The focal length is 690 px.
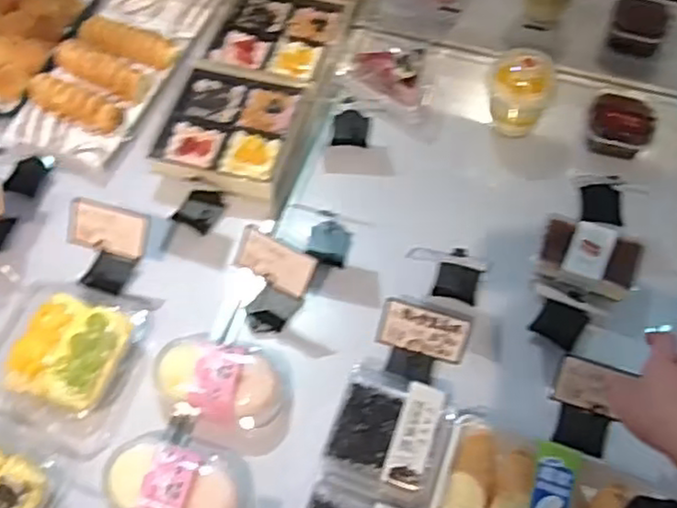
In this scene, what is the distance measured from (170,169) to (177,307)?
0.17 meters

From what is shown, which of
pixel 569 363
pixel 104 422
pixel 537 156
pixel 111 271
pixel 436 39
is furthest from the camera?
pixel 436 39

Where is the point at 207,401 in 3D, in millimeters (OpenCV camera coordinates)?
(-136, 153, 711)

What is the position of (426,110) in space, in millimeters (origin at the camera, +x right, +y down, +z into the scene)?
(119, -195, 936)

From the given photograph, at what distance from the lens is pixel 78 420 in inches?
28.83

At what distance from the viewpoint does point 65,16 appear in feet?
3.37

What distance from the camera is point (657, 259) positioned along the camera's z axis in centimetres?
85.9

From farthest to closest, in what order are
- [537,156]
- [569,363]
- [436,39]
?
[436,39], [537,156], [569,363]

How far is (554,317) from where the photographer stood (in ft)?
2.57

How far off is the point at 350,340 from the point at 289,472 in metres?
0.16

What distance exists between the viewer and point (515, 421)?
0.76 metres

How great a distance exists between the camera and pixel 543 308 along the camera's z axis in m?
0.79

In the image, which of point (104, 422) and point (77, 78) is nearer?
point (104, 422)

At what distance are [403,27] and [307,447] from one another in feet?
2.15

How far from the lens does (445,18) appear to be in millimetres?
1028

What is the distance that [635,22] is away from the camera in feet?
3.21

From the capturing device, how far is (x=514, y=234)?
2.773 ft

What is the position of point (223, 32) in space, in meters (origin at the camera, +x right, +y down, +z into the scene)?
(-0.167, -0.322, 1.000)

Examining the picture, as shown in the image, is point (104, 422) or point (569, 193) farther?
point (569, 193)

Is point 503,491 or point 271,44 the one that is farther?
point 271,44

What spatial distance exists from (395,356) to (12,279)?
472 mm

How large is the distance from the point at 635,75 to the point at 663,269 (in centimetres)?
30.9

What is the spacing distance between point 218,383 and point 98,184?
364mm
